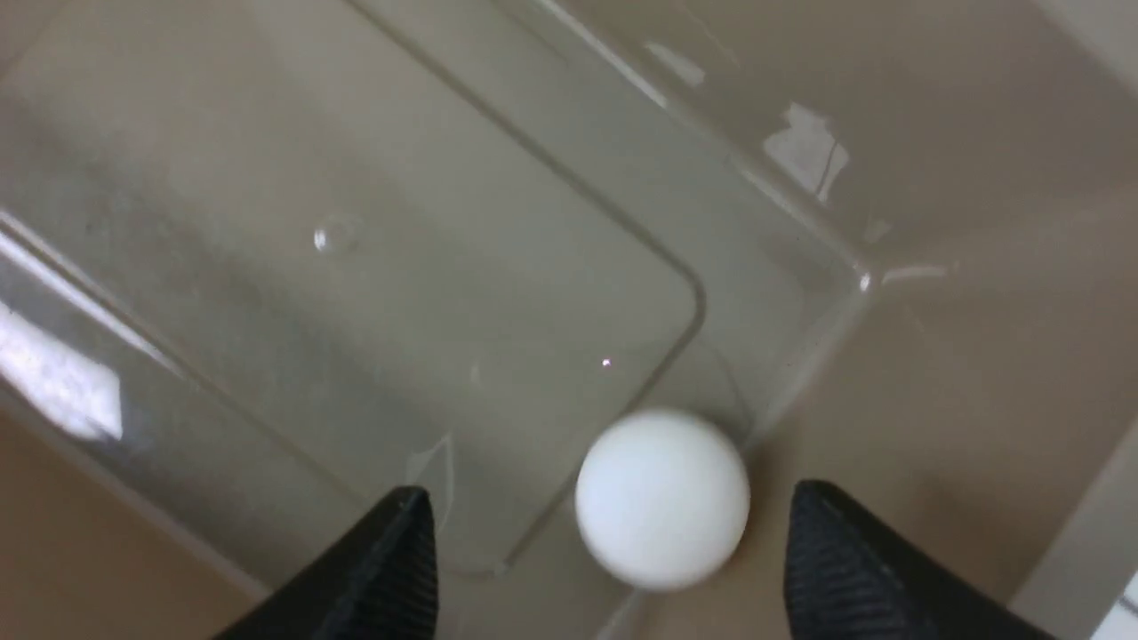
1. Can you estimate how wide the table tennis ball @ (x=661, y=481) actually is (cm)? Just the number.
3.8
2. How far into the scene is the table tennis ball @ (x=661, y=481), counting from the camera (cm)? Just the number.
17.2
